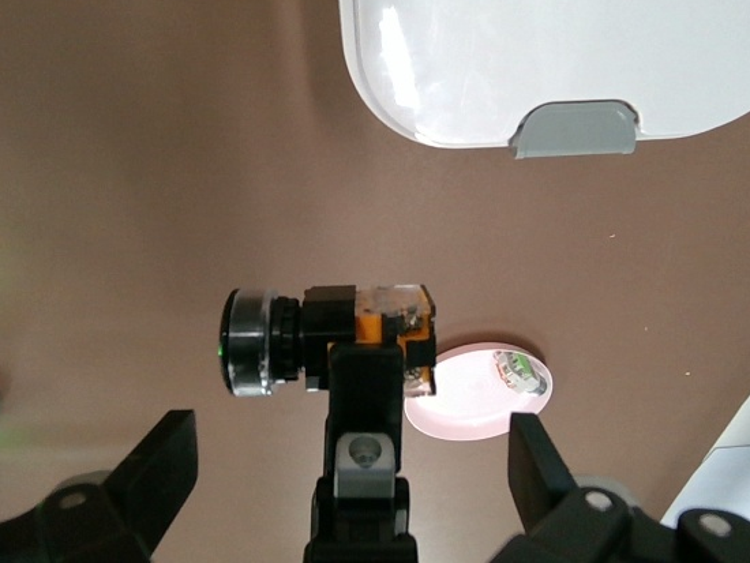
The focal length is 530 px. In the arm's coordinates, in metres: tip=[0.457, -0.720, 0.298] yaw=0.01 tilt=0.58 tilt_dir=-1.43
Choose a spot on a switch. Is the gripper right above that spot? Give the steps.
Switch: pixel (385, 325)
Where the gripper would land: (336, 84)
Error right in the picture ≈ 0.015 m
Error up in the picture ≈ -0.011 m
Picture right, in the arm's axes = (cos(yaw), sin(yaw)) = (cos(0.01), sin(0.01)) = (1.000, 0.010)
Picture up, in the arm's axes = (-sin(yaw), cos(yaw)) = (-0.010, 1.000)
Move = error right * picture right + error up * picture up = 0.015 * (1.000, 0.010) + (-0.011) * (-0.010, 1.000) = (0.015, -0.011) m
New position = tip + move = (0.457, -0.720) + (0.015, -0.011) = (0.472, -0.731) m
Length of the move = sqrt(0.015^2 + (-0.011)^2) = 0.019 m
Lined up (within 0.02 m)? 0.019 < 0.02, so yes
